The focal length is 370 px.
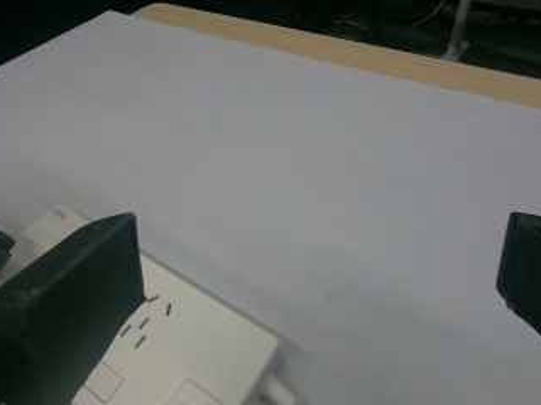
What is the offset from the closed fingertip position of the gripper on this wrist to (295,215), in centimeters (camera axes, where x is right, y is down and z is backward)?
(0.7, 0.4, -18.2)

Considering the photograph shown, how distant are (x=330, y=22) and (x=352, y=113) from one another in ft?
5.421

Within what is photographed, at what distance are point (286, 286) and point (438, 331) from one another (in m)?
0.100

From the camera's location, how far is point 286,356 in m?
0.224

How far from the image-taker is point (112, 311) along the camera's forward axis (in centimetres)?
7.6

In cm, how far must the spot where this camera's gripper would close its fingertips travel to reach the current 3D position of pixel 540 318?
6.0

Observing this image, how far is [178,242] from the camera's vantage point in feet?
0.953

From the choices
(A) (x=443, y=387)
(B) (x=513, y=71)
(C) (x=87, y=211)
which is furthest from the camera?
(B) (x=513, y=71)

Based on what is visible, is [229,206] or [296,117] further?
[296,117]

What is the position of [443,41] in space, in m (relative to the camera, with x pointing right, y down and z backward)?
(0.773, -0.721, -1.603)

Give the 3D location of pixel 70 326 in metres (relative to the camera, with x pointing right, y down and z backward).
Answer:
(-0.034, 0.021, -0.064)

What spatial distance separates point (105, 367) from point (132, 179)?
0.181m

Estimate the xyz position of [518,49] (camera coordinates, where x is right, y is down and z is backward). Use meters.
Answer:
(1.028, -0.636, -1.477)

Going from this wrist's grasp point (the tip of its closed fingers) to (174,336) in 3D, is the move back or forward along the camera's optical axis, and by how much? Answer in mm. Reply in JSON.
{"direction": "forward", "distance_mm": 103}

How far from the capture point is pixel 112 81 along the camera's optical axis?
1.536ft

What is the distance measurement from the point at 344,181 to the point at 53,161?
0.289 meters

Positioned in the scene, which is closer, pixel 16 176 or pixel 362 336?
pixel 362 336

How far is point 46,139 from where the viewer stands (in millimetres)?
402

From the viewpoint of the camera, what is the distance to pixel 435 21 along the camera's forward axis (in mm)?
1725

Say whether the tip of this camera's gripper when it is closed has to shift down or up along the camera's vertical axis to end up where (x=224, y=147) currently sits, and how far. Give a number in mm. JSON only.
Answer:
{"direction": "up", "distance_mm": 60}

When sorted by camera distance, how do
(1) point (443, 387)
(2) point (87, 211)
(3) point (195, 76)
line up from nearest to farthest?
1. (1) point (443, 387)
2. (2) point (87, 211)
3. (3) point (195, 76)

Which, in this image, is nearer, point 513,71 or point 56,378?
point 56,378

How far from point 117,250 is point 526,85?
0.462 m

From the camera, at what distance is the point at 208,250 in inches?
11.11

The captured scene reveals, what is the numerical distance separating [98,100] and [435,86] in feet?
1.261

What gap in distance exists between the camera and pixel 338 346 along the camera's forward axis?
22.3 centimetres

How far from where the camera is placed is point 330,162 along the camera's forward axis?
1.079 feet
